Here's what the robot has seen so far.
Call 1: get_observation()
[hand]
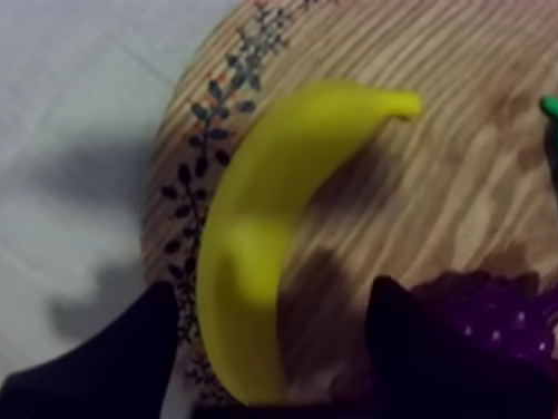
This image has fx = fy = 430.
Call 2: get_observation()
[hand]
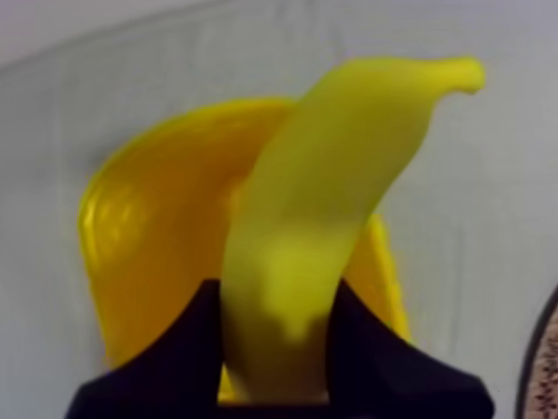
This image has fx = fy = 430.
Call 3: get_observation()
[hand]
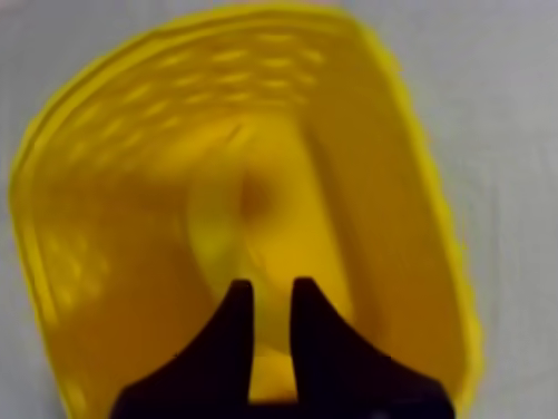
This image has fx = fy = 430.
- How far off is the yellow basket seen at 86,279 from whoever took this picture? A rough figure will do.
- Roughly 22 cm
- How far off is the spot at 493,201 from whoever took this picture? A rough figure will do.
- Roughly 27 cm
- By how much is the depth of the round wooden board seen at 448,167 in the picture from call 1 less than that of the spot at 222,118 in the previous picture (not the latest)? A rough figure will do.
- 6 cm
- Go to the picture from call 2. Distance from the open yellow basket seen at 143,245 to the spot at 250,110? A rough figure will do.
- Roughly 14 cm
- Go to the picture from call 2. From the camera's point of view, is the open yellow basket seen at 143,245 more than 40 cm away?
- No
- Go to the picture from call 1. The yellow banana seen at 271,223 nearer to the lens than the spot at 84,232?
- Yes
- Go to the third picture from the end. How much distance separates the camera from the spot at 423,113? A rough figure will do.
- Roughly 19 cm
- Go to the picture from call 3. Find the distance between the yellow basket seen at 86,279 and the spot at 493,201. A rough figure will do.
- Roughly 26 cm
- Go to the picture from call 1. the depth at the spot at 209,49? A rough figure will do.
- Roughly 18 cm
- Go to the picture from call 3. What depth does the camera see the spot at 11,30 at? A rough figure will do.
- Roughly 32 cm
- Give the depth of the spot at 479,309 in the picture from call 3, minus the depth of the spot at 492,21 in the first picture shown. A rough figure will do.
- 8 cm
